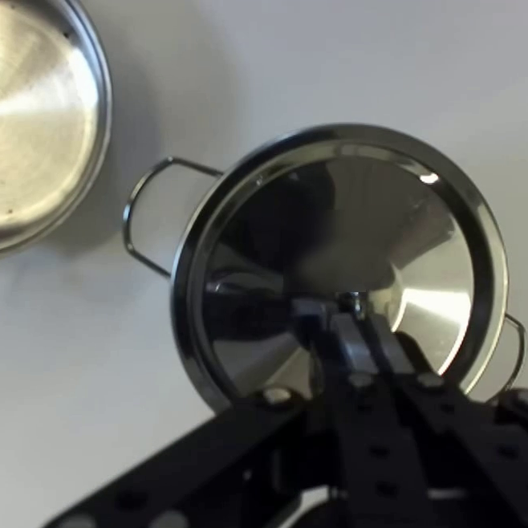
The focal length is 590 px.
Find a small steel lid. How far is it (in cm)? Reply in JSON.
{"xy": [343, 213], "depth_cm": 17.1}
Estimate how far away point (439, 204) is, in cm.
17.5
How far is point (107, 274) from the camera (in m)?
0.23
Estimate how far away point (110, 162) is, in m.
0.22
